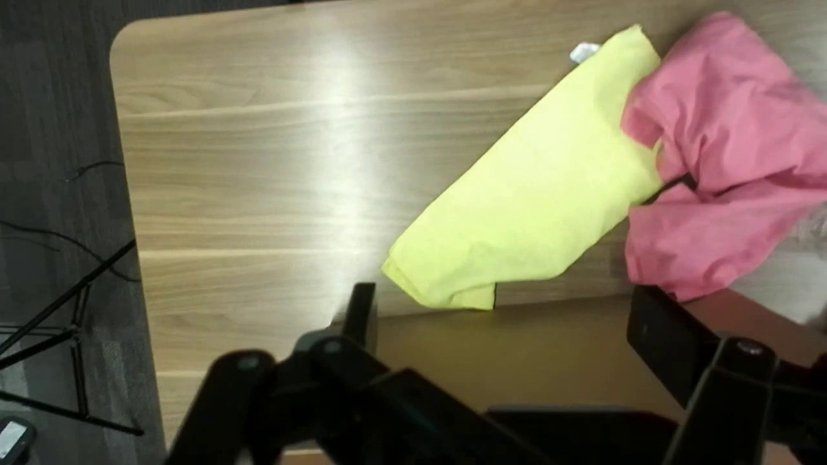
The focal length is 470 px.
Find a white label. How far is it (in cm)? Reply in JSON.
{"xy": [13, 431], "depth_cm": 155.7}
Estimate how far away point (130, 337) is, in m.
1.481
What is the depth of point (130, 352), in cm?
148.9
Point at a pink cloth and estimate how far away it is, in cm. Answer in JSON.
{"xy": [736, 117], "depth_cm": 44.7}
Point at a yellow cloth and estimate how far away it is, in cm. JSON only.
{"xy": [544, 194], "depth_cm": 53.3}
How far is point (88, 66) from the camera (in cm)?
136.8
